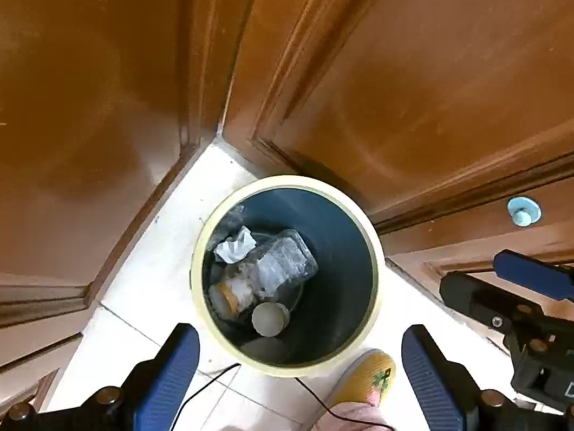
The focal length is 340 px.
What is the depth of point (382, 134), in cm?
34.2
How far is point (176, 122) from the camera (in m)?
0.333
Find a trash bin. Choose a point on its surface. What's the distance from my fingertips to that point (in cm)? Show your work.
Where the fingertips would meet: at (295, 331), depth: about 13.1 cm
Trash bin: at (335, 307), depth: about 49.2 cm
Forward = object depth - fingertip depth = 49.2 - 13.1 = 36.1 cm
Right of the fingertips: about 5.8 cm
Down from the fingertips: about 6.0 cm
Total distance = sqrt(forward^2 + right^2 + down^2) = sqrt(36.1^2 + 5.8^2 + 6.0^2) = 37.1 cm
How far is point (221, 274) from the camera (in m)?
0.569
